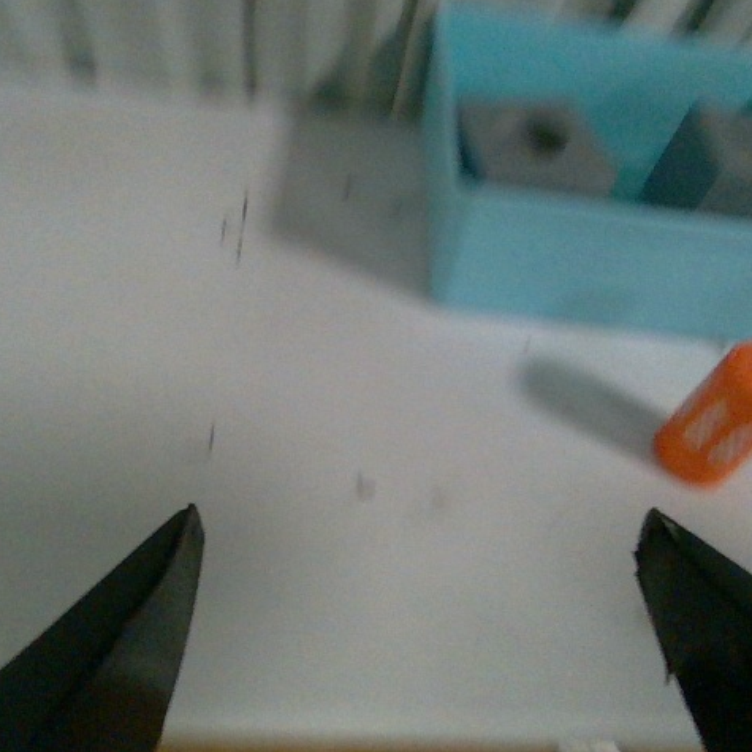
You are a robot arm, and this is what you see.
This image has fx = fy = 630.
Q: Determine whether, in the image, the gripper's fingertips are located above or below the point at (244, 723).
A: above
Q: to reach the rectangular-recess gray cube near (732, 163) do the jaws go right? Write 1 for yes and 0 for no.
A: 1
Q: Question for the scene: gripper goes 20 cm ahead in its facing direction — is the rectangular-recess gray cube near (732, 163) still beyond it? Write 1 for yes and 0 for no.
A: 1
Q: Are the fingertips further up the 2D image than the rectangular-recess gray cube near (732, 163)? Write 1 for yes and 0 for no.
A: 0
